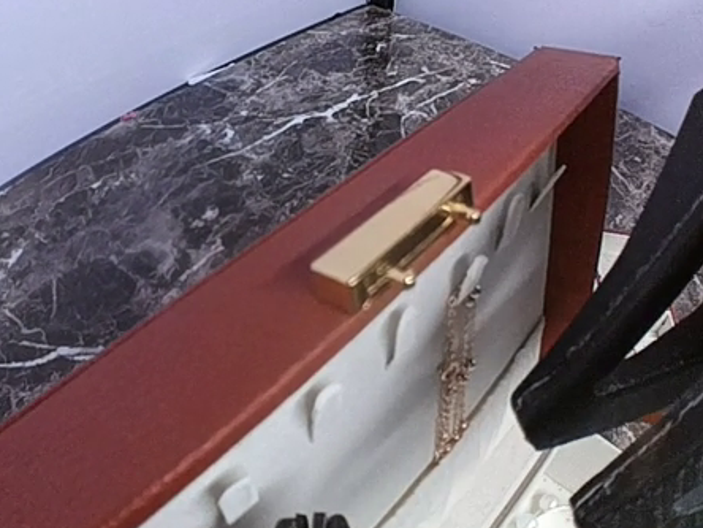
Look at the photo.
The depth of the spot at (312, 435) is 114 mm.
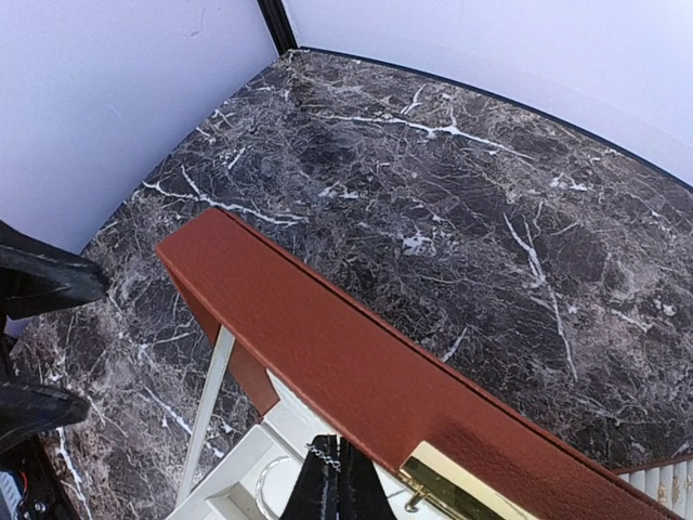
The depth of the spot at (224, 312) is 96 mm.
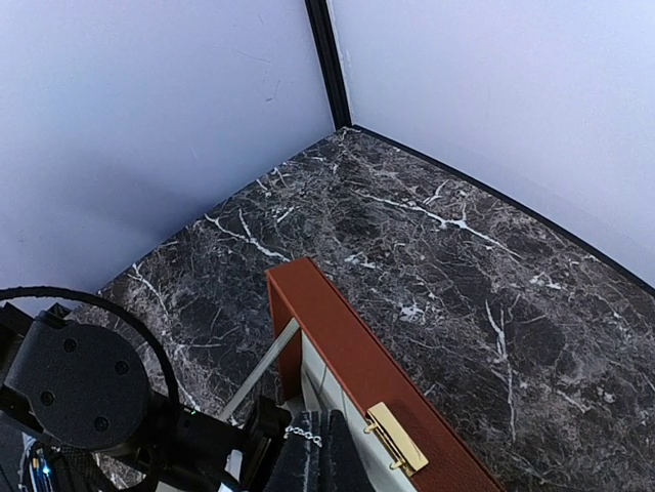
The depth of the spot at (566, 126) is 354 mm.
